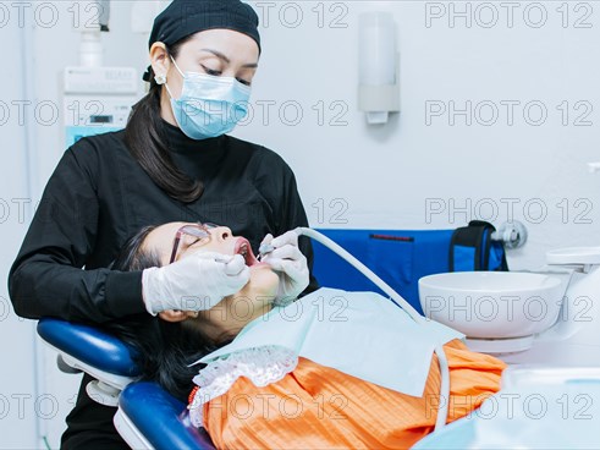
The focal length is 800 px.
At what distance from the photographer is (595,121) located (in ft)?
7.12

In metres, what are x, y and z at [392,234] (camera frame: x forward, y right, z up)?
(2.26, 0.26, -0.03)

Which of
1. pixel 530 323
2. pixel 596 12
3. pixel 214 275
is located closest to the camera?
pixel 214 275

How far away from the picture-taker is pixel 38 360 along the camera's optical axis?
8.87 feet

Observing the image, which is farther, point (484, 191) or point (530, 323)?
point (484, 191)

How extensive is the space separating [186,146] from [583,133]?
1102 mm

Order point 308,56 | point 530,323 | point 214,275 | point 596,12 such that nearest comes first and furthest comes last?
point 214,275
point 530,323
point 596,12
point 308,56

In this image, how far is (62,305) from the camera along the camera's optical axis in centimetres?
146

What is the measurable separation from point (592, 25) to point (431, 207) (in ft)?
2.20

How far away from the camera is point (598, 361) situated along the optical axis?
1682 millimetres

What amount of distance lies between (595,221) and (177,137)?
3.83 ft

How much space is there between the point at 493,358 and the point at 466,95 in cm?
108

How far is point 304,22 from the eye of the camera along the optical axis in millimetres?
2537

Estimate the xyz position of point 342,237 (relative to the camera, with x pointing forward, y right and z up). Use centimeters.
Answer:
(230, 12, -4)

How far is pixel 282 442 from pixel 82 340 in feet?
1.38

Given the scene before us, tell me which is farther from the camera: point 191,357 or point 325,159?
point 325,159

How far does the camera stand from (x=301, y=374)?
4.28 ft

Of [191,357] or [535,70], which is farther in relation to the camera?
[535,70]

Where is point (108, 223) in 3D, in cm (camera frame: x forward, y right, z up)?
(173, -42, 0)

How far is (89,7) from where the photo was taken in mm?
2250

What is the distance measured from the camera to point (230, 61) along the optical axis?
1.73m

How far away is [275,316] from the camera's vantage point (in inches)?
56.8

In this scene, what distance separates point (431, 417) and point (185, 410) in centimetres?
42
